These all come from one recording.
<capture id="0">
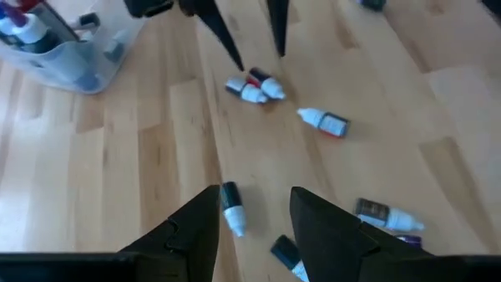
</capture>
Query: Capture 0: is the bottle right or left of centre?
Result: right
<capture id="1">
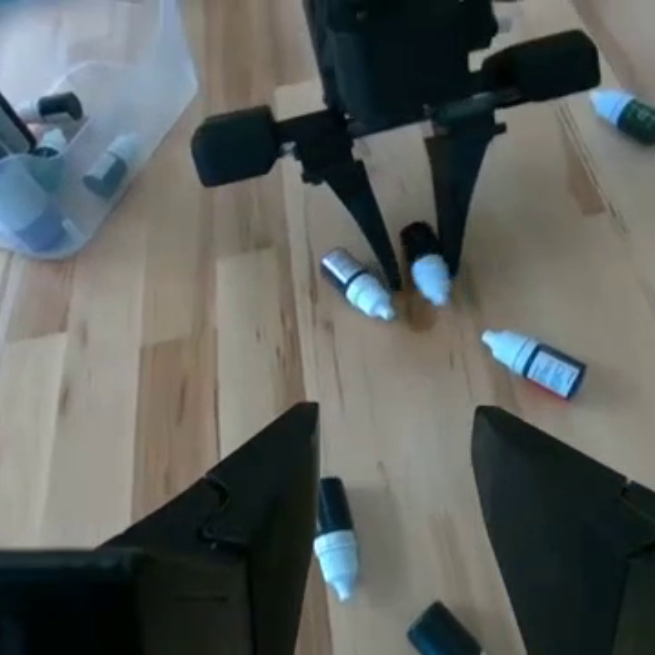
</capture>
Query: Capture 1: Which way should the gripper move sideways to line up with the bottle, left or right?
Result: right
